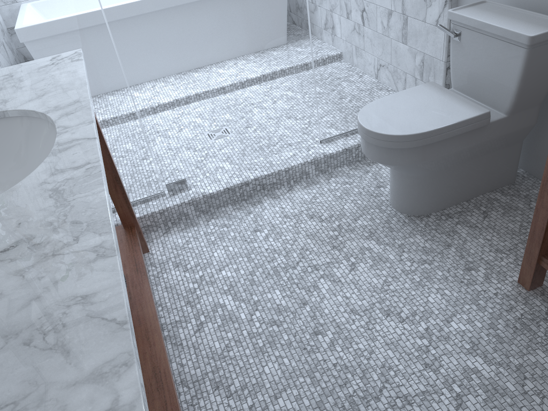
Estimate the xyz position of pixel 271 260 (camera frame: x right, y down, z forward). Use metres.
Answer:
(-0.01, 0.23, 1.97)

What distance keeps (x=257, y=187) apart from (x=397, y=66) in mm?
3100

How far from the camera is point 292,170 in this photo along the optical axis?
7.69 ft

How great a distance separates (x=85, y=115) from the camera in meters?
1.22

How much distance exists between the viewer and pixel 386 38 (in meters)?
4.71

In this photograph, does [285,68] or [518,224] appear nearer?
[518,224]

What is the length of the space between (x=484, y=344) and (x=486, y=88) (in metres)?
1.00

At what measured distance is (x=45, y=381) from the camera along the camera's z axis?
579 mm

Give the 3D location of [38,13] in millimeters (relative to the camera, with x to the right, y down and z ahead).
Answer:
(-2530, -2070, 5105)

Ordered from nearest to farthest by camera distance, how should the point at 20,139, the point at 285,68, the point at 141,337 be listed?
the point at 20,139
the point at 141,337
the point at 285,68

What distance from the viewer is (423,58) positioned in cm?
470

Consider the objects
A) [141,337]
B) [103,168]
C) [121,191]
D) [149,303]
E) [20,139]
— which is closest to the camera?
[103,168]

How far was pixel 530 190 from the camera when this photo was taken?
2093 mm

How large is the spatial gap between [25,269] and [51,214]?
148 millimetres

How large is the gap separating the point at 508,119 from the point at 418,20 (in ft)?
10.2

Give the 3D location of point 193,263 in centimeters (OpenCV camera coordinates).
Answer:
(-34, 25, 202)

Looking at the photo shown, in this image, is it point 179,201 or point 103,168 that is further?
point 179,201

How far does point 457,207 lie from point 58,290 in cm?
177

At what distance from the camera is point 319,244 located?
2.01 metres

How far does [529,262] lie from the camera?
1608mm

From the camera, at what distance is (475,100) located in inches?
78.0

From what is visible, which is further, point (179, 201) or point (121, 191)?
point (179, 201)

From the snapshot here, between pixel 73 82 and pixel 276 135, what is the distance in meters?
2.82
